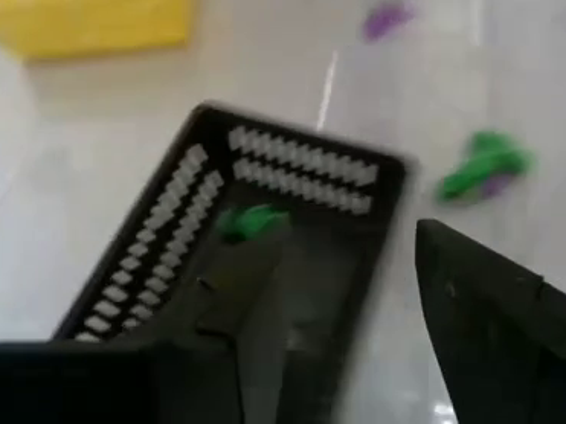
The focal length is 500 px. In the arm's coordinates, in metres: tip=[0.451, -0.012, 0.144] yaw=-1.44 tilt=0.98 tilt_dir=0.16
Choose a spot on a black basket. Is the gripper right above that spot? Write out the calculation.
Black basket: pixel (243, 162)
Going straight down, the gripper lands at: (350, 356)
Offset right in the image ≈ -0.053 m
Offset up in the image ≈ 0.103 m
Image right, in the arm's axes = (cos(yaw), sin(yaw)) = (cos(-1.44), sin(-1.44)) = (0.130, -0.991)
Image up, in the arm's axes = (-sin(yaw), cos(yaw)) = (0.991, 0.130)
Move = offset right × image right + offset up × image up = -0.053 × (0.130, -0.991) + 0.103 × (0.991, 0.130) = (0.095, 0.066) m
New position = tip + move = (0.451, -0.012) + (0.095, 0.066) = (0.546, 0.054) m
Length of the move = √(0.095² + 0.066²) = 0.116 m
Lined up (within 0.02 m)? 0.116 ≥ 0.02, so no
